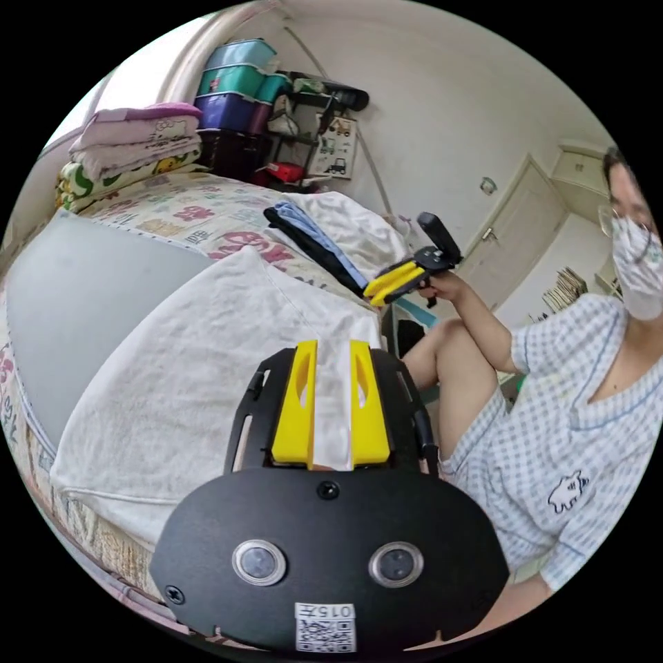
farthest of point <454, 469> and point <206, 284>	point <454, 469>
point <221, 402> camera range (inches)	9.8
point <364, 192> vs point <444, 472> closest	point <444, 472>
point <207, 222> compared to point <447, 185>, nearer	point <207, 222>
